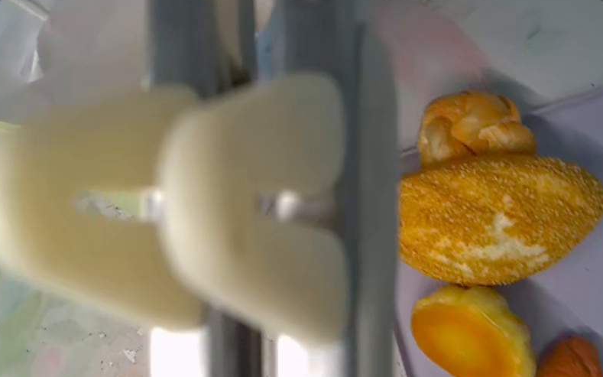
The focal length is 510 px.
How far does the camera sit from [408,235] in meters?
0.406

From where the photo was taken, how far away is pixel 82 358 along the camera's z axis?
1.563 ft

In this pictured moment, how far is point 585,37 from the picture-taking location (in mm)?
510

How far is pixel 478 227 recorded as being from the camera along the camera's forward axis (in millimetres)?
387

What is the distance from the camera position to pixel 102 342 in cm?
47.8

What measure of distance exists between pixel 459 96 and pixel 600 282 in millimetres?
181

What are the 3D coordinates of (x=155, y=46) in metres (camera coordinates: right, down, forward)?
(-0.018, -0.016, 0.061)

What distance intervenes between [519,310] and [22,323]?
1.526 feet

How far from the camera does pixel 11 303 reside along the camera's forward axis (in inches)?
19.78

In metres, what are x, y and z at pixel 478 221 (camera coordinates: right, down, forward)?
(0.126, 0.024, 0.387)

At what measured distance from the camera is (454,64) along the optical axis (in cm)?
51.9

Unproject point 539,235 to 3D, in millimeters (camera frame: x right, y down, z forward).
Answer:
(170, 33, 389)

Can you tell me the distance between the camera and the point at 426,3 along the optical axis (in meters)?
0.544

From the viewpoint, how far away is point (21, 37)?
27.2 centimetres

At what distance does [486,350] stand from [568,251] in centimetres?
9.7
